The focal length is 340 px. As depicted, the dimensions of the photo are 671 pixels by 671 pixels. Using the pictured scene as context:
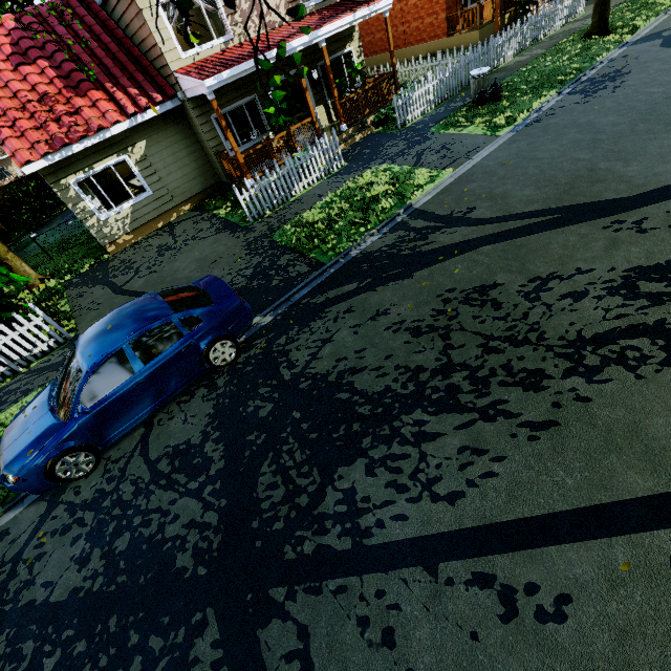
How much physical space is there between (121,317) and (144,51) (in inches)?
435

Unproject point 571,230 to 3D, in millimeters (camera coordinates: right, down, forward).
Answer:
(4192, -1868, 5949)

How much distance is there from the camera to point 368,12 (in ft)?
38.4

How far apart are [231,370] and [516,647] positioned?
5.14 metres

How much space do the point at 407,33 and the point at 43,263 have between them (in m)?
23.5

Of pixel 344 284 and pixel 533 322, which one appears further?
pixel 344 284

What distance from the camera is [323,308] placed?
21.5ft

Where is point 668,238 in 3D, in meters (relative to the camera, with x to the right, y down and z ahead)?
(5.12, -1.49, 5.16)

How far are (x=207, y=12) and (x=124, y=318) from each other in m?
17.6

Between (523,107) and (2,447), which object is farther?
(523,107)

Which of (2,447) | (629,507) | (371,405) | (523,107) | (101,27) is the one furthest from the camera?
(101,27)

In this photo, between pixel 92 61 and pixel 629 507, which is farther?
pixel 92 61

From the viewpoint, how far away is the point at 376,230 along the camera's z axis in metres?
8.04

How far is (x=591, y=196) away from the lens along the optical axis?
6445 mm

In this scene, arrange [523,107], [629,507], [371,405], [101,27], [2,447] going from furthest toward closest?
[101,27] → [523,107] → [2,447] → [371,405] → [629,507]

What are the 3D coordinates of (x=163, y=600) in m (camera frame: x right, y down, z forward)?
(-1.91, 2.94, 3.72)

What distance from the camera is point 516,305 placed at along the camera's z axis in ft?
16.8

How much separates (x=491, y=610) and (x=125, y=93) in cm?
1534

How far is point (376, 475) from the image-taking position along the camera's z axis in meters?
3.97

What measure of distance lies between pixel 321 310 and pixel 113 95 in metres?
10.6

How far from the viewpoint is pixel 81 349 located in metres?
5.36

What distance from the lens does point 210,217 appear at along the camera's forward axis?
38.8 feet

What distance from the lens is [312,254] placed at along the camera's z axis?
8.16 meters
